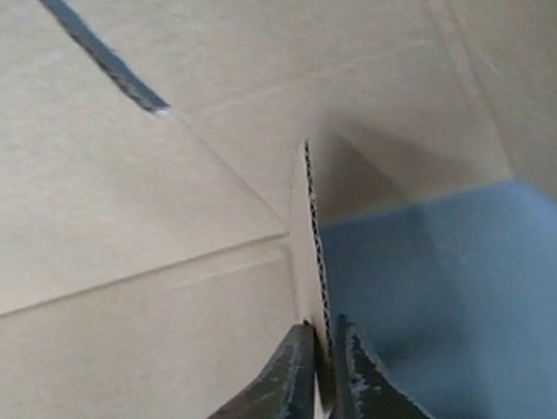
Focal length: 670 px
How much distance separates the camera from the spot at (416, 212)? Answer: around 7.2 inches
The spot at (448, 276) to the spot at (80, 155), how far? Answer: around 3.9 inches
Please estimate how far the spot at (11, 339) lies from the spot at (539, 321). Answer: around 6.9 inches
Estimate the camera's range to the spot at (448, 276). Answer: around 7.0 inches
How much distance separates the camera from the spot at (11, 339)? Answer: around 9.4 inches
What's the z-distance of the spot at (457, 331) from the camera? Answer: around 7.0 inches
I want to know how far the spot at (539, 321) is from the camera. Answer: around 6.7 inches
